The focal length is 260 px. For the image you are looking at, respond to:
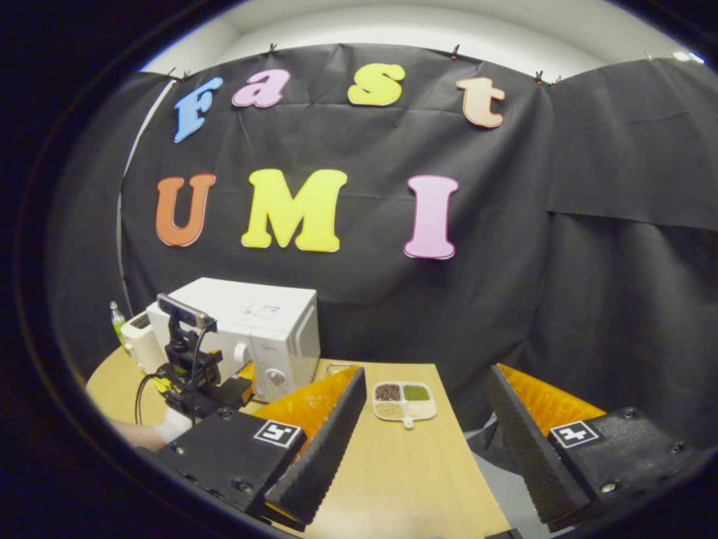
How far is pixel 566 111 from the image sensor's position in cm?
53.2

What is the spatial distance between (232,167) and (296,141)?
0.830 ft

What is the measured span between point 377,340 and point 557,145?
3.498ft

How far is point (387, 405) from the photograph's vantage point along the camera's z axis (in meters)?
0.549

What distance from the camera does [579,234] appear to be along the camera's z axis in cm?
56.0

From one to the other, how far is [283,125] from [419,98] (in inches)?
19.75

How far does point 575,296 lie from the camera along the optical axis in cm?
56.4

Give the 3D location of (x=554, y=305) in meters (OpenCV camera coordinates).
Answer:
(0.642, 0.139, 0.658)

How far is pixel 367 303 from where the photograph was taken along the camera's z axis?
0.857 m

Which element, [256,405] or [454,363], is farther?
[454,363]

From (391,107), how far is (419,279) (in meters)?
0.707

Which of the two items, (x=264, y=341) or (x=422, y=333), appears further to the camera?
(x=422, y=333)

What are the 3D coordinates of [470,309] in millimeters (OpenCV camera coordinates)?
(386, 161, 826)

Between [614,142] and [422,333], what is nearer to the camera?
[614,142]

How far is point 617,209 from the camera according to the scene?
0.398 meters

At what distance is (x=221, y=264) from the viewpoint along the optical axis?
0.844 metres

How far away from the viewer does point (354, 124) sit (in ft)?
2.493
